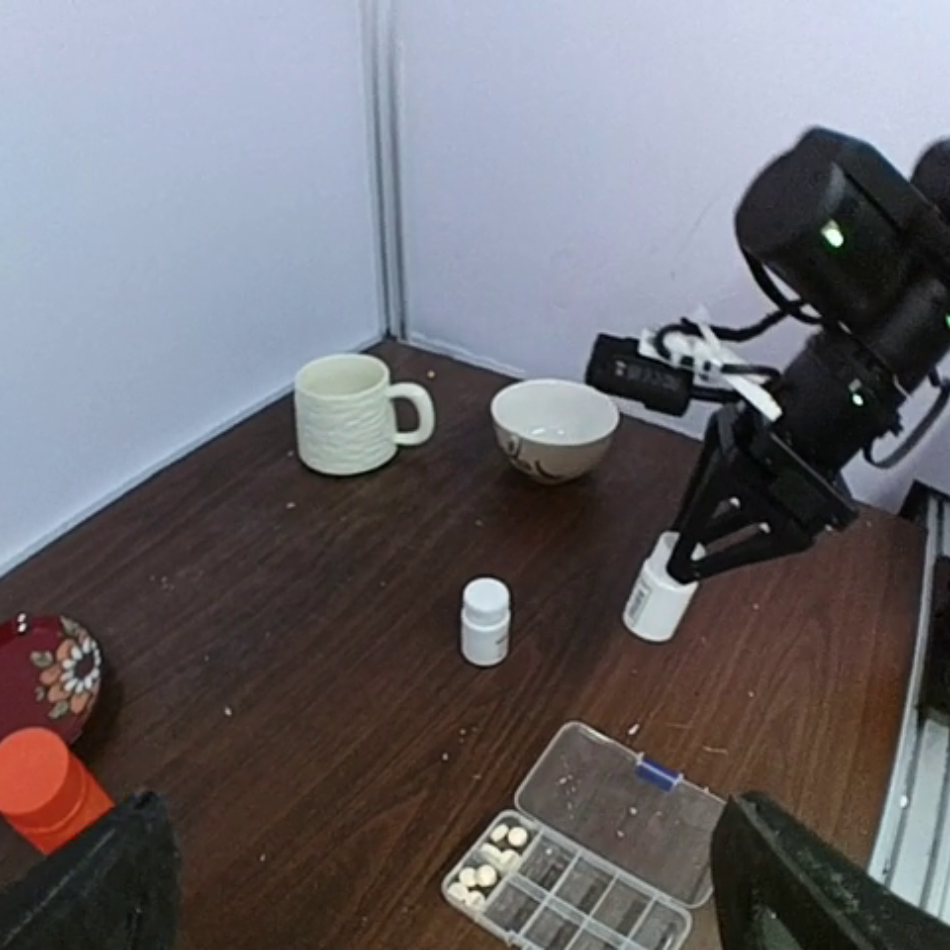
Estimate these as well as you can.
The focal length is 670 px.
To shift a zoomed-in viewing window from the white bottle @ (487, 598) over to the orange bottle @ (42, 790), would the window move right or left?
left
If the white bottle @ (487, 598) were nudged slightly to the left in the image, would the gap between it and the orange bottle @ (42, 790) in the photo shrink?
yes
